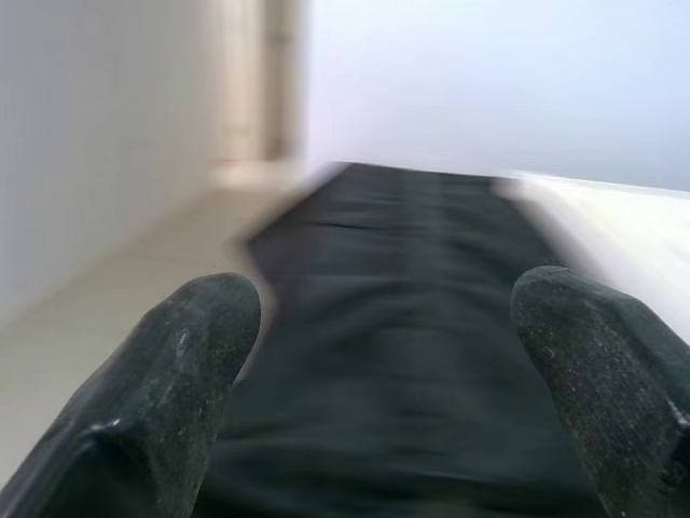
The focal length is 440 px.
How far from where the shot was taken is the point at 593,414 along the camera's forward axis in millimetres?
72

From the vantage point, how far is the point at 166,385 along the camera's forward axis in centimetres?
6.3

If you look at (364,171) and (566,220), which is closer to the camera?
(566,220)

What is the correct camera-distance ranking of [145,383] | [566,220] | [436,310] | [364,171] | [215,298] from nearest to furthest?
[145,383] → [215,298] → [436,310] → [566,220] → [364,171]

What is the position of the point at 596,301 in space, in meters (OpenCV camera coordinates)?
(0.042, 0.007, 0.076)

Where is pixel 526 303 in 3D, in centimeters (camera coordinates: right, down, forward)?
(3.7, 0.9, 9.3)

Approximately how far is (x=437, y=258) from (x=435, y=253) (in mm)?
16

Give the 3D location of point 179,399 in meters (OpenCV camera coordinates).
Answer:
(-0.025, 0.020, 0.064)

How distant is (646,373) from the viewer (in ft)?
0.206

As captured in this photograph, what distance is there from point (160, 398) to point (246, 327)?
2.9 centimetres

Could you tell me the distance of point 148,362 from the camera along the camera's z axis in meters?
0.064

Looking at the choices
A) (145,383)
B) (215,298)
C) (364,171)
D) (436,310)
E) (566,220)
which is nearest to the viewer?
(145,383)

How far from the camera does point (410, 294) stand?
39.6cm

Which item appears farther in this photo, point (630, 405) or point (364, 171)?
point (364, 171)

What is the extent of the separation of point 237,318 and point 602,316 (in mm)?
65

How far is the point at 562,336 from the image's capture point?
0.081 meters

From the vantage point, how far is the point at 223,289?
8.6cm

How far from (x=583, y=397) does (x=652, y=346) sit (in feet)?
0.051

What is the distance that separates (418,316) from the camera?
362mm

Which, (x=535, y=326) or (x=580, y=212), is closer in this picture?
(x=535, y=326)

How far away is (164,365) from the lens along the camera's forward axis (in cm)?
6.4

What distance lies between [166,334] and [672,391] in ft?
0.242
